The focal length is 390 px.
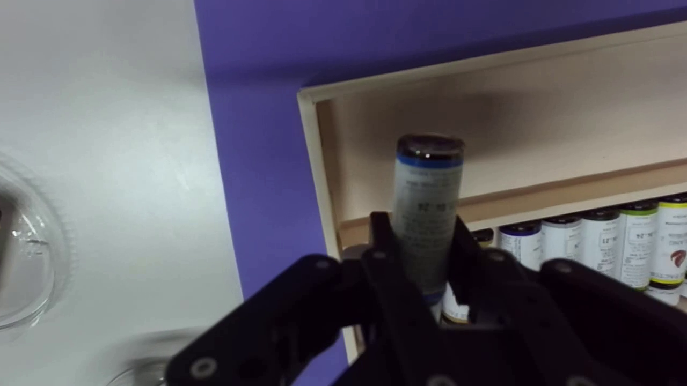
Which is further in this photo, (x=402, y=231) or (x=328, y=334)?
(x=402, y=231)

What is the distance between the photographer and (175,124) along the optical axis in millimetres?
214

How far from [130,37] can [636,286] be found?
1.073ft

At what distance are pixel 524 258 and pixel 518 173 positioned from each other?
0.169 ft

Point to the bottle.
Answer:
(428, 207)

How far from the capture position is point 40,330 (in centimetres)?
24.7

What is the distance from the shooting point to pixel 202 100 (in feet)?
0.694

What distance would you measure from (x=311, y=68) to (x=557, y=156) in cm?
15.7

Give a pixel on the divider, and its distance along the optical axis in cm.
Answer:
[563, 197], 23.4 cm

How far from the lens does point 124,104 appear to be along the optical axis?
8.20 inches

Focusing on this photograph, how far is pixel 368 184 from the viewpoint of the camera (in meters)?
0.234

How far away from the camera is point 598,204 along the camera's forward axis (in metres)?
0.228

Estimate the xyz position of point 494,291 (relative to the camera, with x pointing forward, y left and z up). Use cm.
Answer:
(11.0, -4.2, -2.7)

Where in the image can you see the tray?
(563, 123)

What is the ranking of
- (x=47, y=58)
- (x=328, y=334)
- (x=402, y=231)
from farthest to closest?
1. (x=47, y=58)
2. (x=402, y=231)
3. (x=328, y=334)

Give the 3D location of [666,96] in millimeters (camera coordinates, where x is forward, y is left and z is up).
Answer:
(234, -191, 58)

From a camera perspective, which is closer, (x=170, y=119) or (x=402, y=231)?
(x=402, y=231)

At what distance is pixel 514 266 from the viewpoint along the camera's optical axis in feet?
0.403

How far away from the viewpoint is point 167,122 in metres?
0.214

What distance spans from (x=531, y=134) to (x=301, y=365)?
0.193 m
